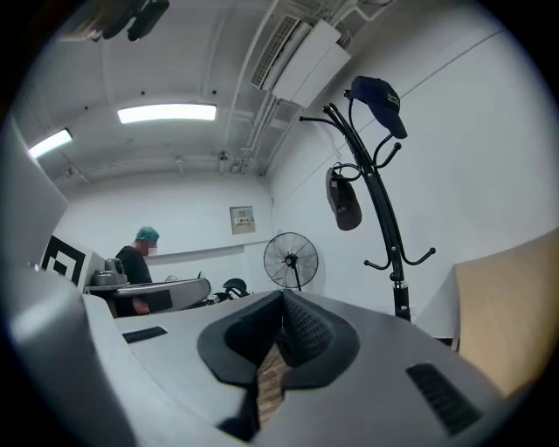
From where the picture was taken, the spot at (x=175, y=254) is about 2.03 m away.
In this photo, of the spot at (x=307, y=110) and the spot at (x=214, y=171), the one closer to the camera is the spot at (x=307, y=110).
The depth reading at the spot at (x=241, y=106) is 1.67 m.
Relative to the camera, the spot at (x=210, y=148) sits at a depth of 2.22 m.
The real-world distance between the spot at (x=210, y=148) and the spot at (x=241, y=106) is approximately 1.01 m.
